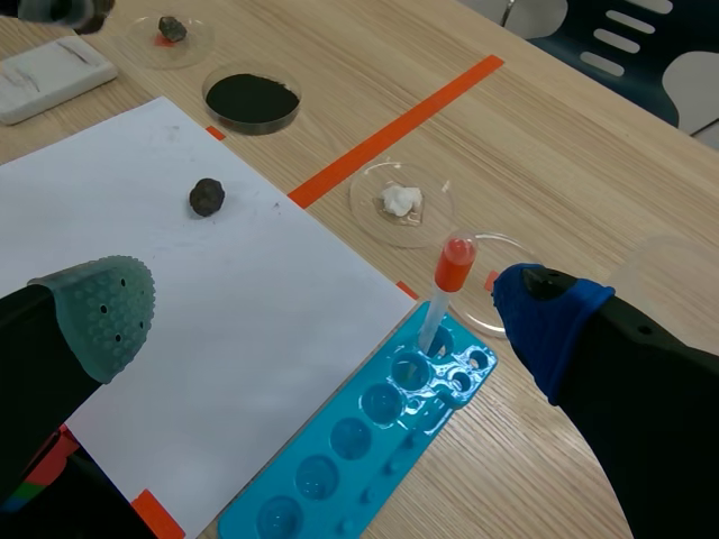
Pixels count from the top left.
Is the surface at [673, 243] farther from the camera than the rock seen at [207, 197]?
Yes.
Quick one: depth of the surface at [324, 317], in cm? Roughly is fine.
31 centimeters.
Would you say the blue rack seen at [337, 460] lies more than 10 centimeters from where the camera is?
Yes.
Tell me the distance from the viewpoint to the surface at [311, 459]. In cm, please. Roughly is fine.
25 centimeters.
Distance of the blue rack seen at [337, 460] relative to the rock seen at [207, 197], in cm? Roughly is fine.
21 centimeters.
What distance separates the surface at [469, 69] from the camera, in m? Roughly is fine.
0.49 meters.
